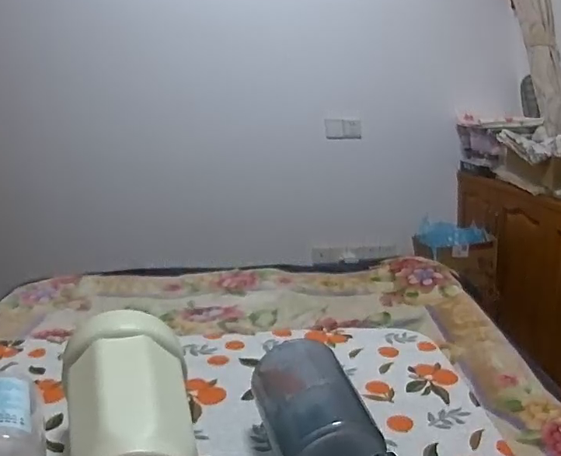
Give me the depth of the spot at 444,220. Answer in meters. No need to be exact. Answer: 2.4m
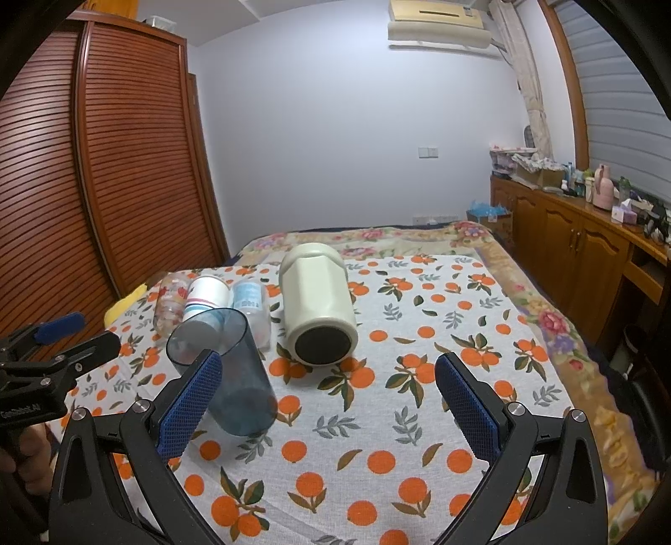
Give me the depth of the spot at 213,323. Answer in meters. No need to be exact. Answer: 0.2m
